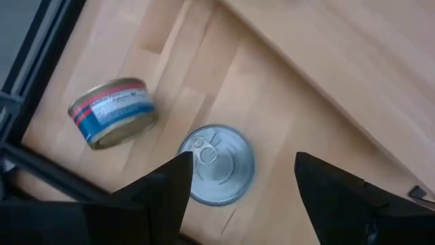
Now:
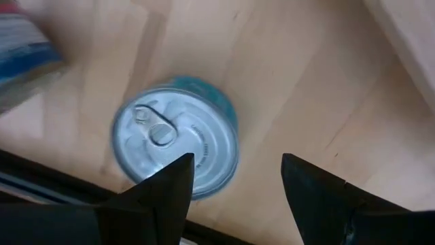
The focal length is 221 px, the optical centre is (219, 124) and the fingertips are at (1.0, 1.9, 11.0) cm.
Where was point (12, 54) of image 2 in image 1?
[140, 104]
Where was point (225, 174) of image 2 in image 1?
[240, 190]
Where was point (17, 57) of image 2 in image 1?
[140, 107]
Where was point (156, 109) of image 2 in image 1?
[207, 138]
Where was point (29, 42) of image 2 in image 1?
[147, 101]
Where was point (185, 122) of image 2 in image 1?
[223, 148]
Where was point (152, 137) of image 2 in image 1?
[201, 157]
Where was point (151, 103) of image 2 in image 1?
[204, 134]
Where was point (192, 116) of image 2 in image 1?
[228, 143]
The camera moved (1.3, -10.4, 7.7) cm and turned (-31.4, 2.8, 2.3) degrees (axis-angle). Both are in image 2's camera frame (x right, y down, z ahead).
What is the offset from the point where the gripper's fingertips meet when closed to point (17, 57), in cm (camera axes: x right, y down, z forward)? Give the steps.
Same point in image 1: (140, 107)
Lens distortion: small
With the camera's turn undone = (140, 107) rotated by (31.4, -2.8, -2.3) degrees = (104, -33)
Shift in y = -33 − 57 = -90 px
Pixels from centre = -33 − 124 = -157 px
Depth = (focal length × move down − pixels from centre × move ahead) ÷ shift = (221 × (-10.4) − (-157) × 7.7) ÷ (-90) = (-2298.4 − (-1208.9)) ÷ (-90) = -1089.5 ÷ (-90) = 12.1 cm
Right of the camera = (x − centre x) × depth ÷ focal length = (17 − 219) × 12.1 ÷ 221 = -11.1 cm
Down from the camera = (y − centre y) × depth ÷ focal length = (57 − 124) × 12.1 ÷ 221 = -3.7 cm
Offset = (right, down, depth) − fingertips = (-11.1, -3.7, 12.1) − (1.0, 1.9, 11.0) = (-12.1, -5.6, 1.1) cm
Between the fingers? no
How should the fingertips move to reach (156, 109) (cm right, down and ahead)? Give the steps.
Same point in image 1: (207, 138)
Lens distortion: small
With the camera's turn undone = (207, 138) rotated by (31.4, -2.8, -2.3) degrees = (192, 8)
Shift in y = 8 − 109 = -101 px
Pixels from centre = 8 − 124 = -116 px
Depth = (focal length × move down − pixels from centre × move ahead) ÷ shift = (221 × (-10.4) − (-116) × 7.7) ÷ (-101) = (-2298.4 − (-893.2)) ÷ (-101) = -1405.2 ÷ (-101) = 13.9 cm
Right of the camera = (x − centre x) × depth ÷ focal length = (156 − 219) × 13.9 ÷ 221 = -4.0 cm
Down from the camera = (y − centre y) × depth ÷ focal length = (109 − 124) × 13.9 ÷ 221 = -0.9 cm
Offset = (right, down, depth) − fingertips = (-4.0, -0.9, 13.9) − (1.0, 1.9, 11.0) = (-5.0, -2.8, 2.9) cm
Between the fingers? no
